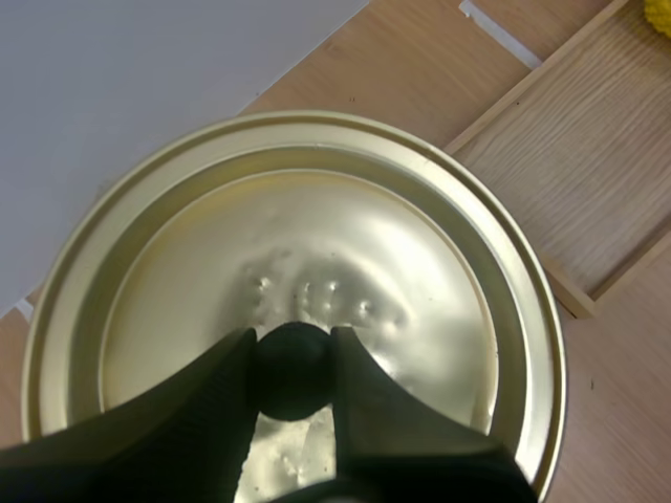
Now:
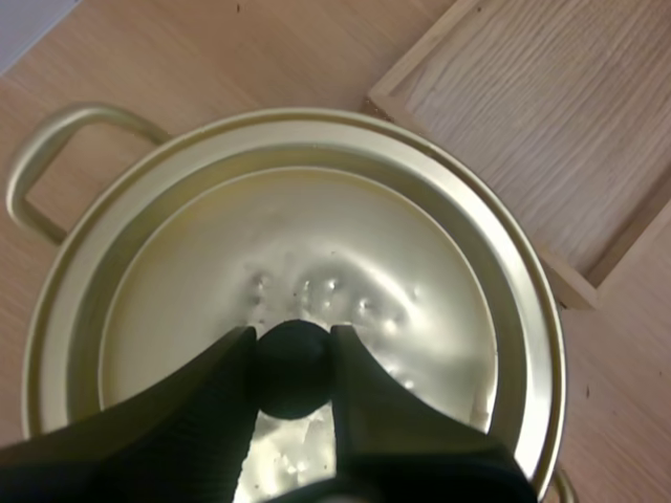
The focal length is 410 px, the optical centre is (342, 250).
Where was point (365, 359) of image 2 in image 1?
on the gripper
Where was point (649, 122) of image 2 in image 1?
[649, 184]
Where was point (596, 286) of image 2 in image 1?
[594, 299]
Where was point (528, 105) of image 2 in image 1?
[552, 169]
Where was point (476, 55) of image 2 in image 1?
[514, 133]
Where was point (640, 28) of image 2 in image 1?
[642, 118]
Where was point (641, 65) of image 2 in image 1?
[643, 144]
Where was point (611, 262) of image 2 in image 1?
[609, 284]
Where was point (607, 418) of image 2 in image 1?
[608, 408]
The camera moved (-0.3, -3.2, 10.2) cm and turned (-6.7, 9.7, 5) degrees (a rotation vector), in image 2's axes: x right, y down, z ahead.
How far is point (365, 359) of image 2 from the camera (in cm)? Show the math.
Same point in image 1: it moves with the camera, so can't triangulate
Depth ≈ 9.7 cm
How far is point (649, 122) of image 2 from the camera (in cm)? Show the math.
Same point in image 1: (649, 184)
Lens distortion: small
With the camera's turn undone = (649, 184) rotated by (6.7, -9.7, -5) degrees = (551, 121)
Shift in x = 551 − 649 = -98 px
Pixels from centre = 551 − 342 = 209 px
Depth = (focal length × move right − pixels from centre × move ahead) / shift = (410 × (-0.3) − 209 × 10.2) / (-98) = (-123 − 2131.8) / (-98) = -2254.8 / (-98) = 23.0 cm
